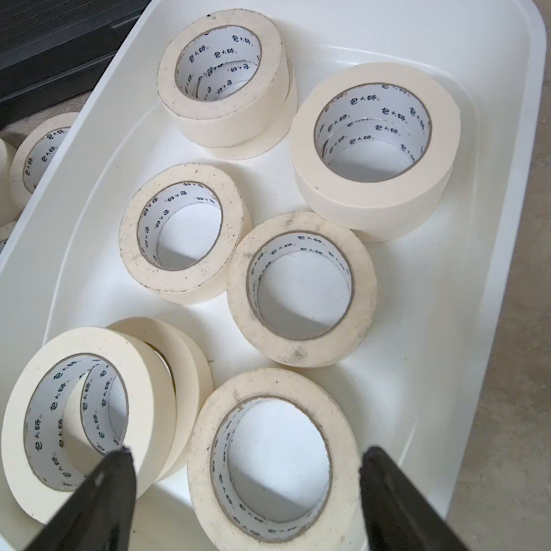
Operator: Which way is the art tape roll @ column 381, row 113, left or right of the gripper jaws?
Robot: I'm going with right.
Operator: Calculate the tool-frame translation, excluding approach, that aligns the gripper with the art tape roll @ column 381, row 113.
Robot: To line the gripper up with the art tape roll @ column 381, row 113 in its own frame, it should move 11.2 centimeters right and 5.3 centimeters up.
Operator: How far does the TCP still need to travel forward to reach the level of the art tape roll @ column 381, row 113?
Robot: Around 26.0 centimeters to go.
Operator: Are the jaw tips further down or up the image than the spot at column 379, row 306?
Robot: In the image, the jaw tips appear further down.
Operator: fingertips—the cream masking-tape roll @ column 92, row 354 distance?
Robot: The fingertips are 19.9 centimeters from the cream masking-tape roll @ column 92, row 354.
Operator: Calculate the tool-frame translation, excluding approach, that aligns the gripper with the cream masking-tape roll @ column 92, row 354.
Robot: The sideways and vertical offset from the gripper's axis to the cream masking-tape roll @ column 92, row 354 is 10.8 centimeters left and 8.6 centimeters down.
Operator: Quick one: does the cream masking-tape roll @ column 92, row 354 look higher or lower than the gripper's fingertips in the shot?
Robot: In the shot, the cream masking-tape roll @ column 92, row 354 appears higher than the gripper's fingertips.
